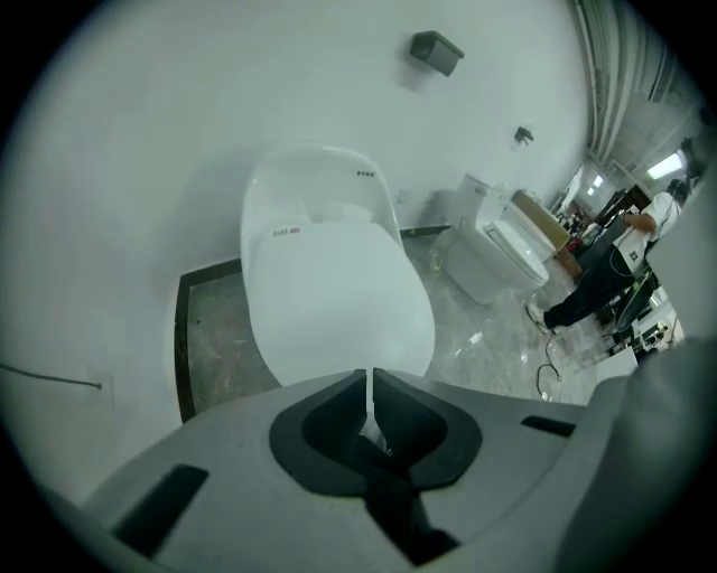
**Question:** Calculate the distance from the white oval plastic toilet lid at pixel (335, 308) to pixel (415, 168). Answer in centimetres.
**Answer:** approx. 87.4cm

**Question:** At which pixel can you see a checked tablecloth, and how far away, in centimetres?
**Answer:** no checked tablecloth visible

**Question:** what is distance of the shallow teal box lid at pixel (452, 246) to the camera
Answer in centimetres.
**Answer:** not found

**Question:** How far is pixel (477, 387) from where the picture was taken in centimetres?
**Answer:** approx. 68.9cm

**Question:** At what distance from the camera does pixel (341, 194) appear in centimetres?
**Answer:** approx. 42.0cm

